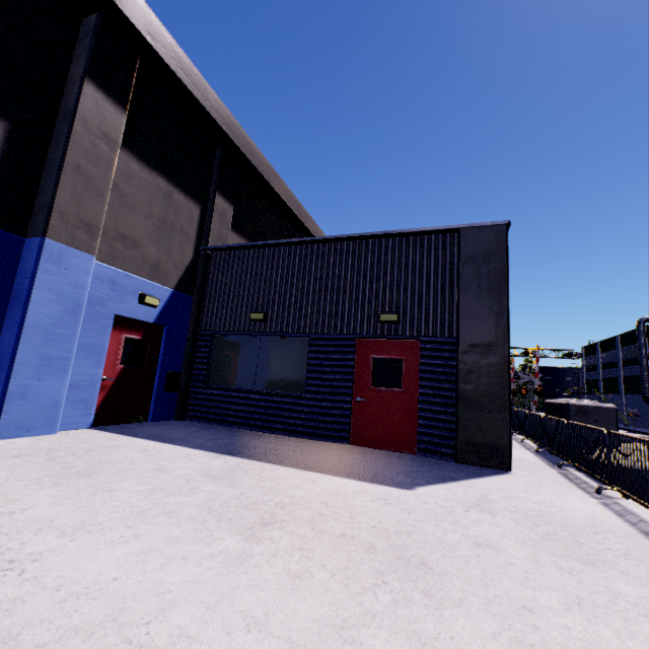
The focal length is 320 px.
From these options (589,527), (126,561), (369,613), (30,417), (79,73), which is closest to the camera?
(369,613)

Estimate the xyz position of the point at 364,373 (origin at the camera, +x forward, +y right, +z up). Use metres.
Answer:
(7.68, 0.95, -1.16)

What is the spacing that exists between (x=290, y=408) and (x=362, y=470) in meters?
3.07

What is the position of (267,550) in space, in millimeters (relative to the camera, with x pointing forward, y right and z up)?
(2639, -466, -1835)

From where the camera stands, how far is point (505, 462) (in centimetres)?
611

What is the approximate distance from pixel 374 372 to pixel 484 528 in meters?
4.35

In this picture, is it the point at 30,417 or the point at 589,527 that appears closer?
the point at 589,527

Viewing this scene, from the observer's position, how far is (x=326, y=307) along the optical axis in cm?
826

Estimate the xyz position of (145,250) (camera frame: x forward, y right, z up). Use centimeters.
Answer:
(806, -445, 183)

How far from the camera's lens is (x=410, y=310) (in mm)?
7496

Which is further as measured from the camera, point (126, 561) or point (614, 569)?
point (614, 569)

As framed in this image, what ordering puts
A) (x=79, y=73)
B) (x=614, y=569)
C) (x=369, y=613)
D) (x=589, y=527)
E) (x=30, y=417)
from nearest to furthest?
1. (x=369, y=613)
2. (x=614, y=569)
3. (x=589, y=527)
4. (x=30, y=417)
5. (x=79, y=73)

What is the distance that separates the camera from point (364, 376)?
7672mm

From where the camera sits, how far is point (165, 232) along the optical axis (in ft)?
28.3

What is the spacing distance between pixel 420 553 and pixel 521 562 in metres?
0.87

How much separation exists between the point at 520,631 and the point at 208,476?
12.1 feet

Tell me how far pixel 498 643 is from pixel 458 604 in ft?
1.07

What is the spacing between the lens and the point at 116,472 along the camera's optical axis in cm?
424

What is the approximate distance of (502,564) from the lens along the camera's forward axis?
8.96 ft

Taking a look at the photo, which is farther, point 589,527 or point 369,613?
point 589,527

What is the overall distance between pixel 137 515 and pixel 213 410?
5944mm

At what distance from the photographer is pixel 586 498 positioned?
4.86 metres

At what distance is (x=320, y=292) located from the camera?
839cm
